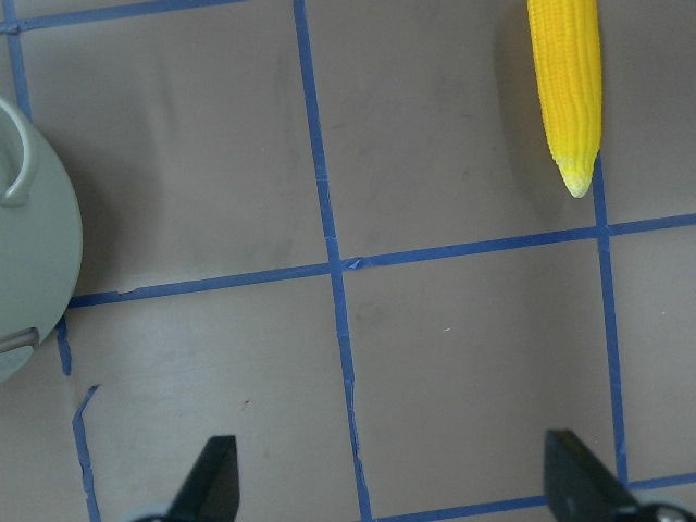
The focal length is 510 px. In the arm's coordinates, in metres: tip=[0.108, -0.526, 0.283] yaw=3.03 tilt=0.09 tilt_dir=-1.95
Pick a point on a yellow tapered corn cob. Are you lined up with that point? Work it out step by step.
Yellow tapered corn cob: at (563, 26)
Where the gripper would land: (359, 323)
Offset right in the picture: about 0.160 m
Offset up in the picture: about 0.234 m
Picture right, in the arm's axes = (cos(yaw), sin(yaw)) = (cos(3.03), sin(3.03)) = (-0.994, 0.111)
Picture up, in the arm's axes = (-sin(yaw), cos(yaw)) = (-0.111, -0.994)
Move = offset right * picture right + offset up * picture up = 0.160 * (-0.994, 0.111) + 0.234 * (-0.111, -0.994) = (-0.185, -0.215) m
Target = tip + move = (0.108, -0.526) + (-0.185, -0.215) = (-0.077, -0.741) m
Distance to move = sqrt((-0.185)^2 + (-0.215)^2) = 0.284 m
Lined up (within 0.02 m)? 0.284 >= 0.02, so no
